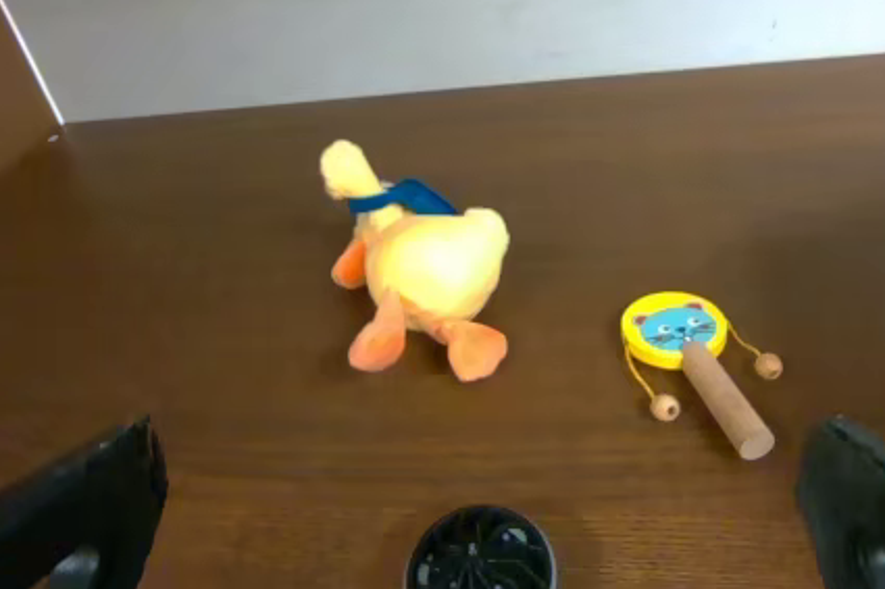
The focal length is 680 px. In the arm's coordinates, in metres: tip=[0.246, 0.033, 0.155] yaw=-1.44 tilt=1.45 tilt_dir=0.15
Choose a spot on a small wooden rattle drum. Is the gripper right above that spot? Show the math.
Small wooden rattle drum: at (675, 327)
Spot straight below the gripper: below the picture
Gap right in the picture ≈ 0.073 m
Gap up in the picture ≈ 0.183 m
Picture right, in the arm's axes = (cos(yaw), sin(yaw)) = (cos(-1.44), sin(-1.44)) = (0.130, -0.991)
Picture up, in the arm's axes = (-sin(yaw), cos(yaw)) = (0.991, 0.130)
Move = gap right * picture right + gap up * picture up = 0.073 * (0.130, -0.991) + 0.183 * (0.991, 0.130) = (0.191, -0.049) m
Target = tip + move = (0.246, 0.033) + (0.191, -0.049) = (0.437, -0.016) m
Length of the move = sqrt(0.191^2 + (-0.049)^2) = 0.197 m
Lined up (within 0.02 m)? 0.197 >= 0.02, so no
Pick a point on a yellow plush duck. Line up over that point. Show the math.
Yellow plush duck: at (425, 257)
Spot straight below the gripper: below the picture
Gap right in the picture ≈ -0.045 m
Gap up in the picture ≈ 0.209 m
Picture right, in the arm's axes = (cos(yaw), sin(yaw)) = (cos(-1.44), sin(-1.44)) = (0.130, -0.991)
Picture up, in the arm's axes = (-sin(yaw), cos(yaw)) = (0.991, 0.130)
Move = gap right * picture right + gap up * picture up = -0.045 * (0.130, -0.991) + 0.209 * (0.991, 0.130) = (0.201, 0.072) m
Target = tip + move = (0.246, 0.033) + (0.201, 0.072) = (0.447, 0.105) m
Length of the move = sqrt(0.201^2 + 0.072^2) = 0.214 m
Lined up already (within 0.02 m)? 0.214 >= 0.02, so no
